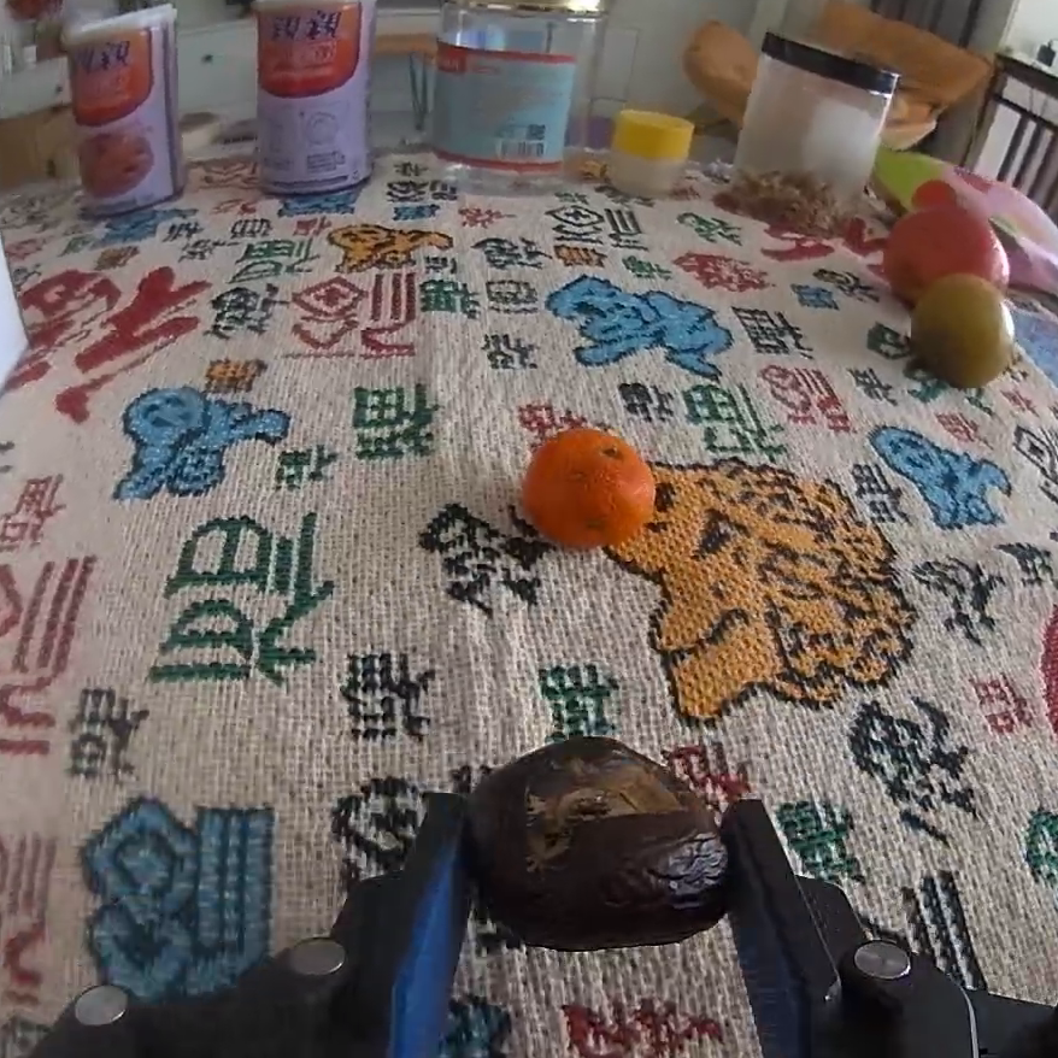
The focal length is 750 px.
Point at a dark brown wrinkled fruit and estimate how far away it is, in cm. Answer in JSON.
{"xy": [599, 848], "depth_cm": 10.1}
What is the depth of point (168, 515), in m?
0.183
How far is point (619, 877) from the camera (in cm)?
9.8
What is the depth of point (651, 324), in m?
0.280
